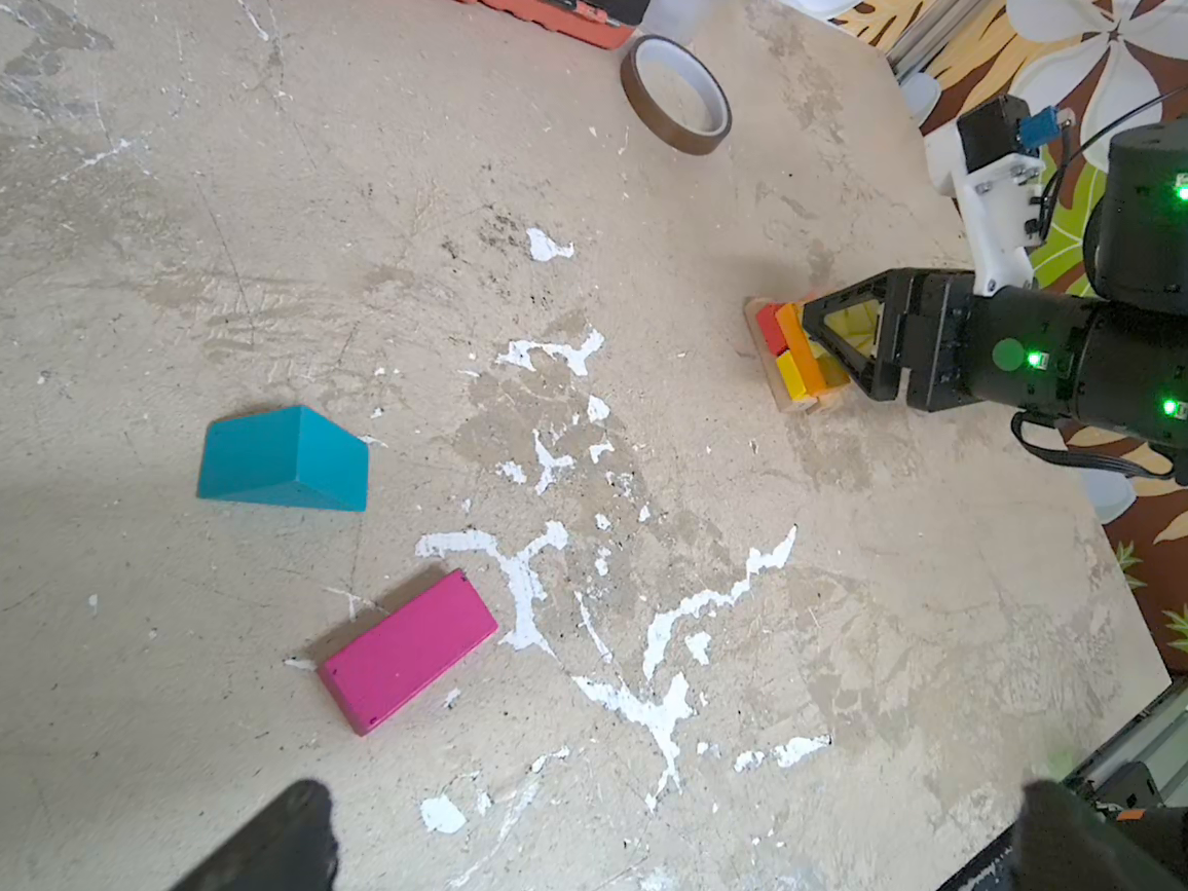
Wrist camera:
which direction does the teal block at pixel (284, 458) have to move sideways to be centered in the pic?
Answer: right
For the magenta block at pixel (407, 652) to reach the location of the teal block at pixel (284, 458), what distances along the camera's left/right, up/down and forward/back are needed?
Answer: 4.2 cm left; 6.9 cm up; 0.8 cm back
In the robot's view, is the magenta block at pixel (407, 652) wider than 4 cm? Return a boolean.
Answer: false
